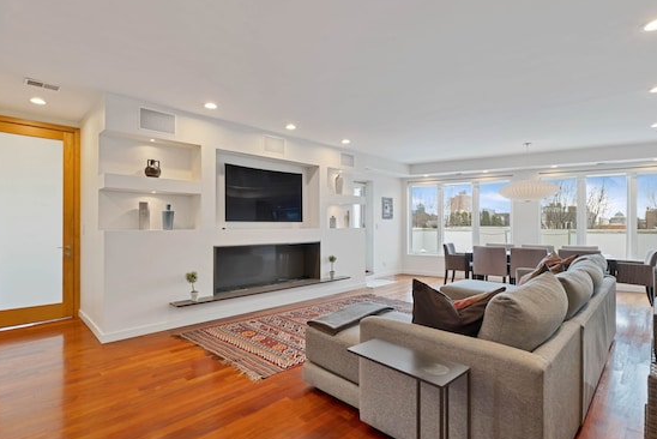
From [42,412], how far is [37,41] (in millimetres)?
2637

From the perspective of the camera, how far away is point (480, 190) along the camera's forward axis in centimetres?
813

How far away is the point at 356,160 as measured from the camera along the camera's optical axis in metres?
6.93

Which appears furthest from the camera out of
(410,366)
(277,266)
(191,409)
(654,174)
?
(654,174)

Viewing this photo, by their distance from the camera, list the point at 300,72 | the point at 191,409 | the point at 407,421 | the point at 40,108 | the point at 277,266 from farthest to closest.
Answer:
1. the point at 277,266
2. the point at 40,108
3. the point at 300,72
4. the point at 191,409
5. the point at 407,421

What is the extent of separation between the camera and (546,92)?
377 cm

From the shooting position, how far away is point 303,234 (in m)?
5.58

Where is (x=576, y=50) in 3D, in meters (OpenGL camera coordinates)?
(1.94, 1.32, -2.86)

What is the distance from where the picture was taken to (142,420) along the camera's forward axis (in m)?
2.21

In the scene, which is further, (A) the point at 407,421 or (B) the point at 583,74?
(B) the point at 583,74

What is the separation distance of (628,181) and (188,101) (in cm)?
767

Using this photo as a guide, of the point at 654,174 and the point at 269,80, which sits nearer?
the point at 269,80

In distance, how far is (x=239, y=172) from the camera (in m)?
5.02

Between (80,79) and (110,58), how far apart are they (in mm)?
693

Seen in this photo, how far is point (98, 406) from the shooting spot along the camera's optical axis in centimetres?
237

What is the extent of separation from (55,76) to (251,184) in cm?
251

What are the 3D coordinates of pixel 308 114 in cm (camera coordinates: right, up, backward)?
(-26, 132, -449)

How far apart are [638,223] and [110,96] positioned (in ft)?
28.1

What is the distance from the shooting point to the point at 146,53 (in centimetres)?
281

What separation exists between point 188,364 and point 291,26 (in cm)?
284

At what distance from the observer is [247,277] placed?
16.8 ft

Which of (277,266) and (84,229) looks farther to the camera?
(277,266)

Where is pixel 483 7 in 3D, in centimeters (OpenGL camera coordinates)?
(97, 133, -227)
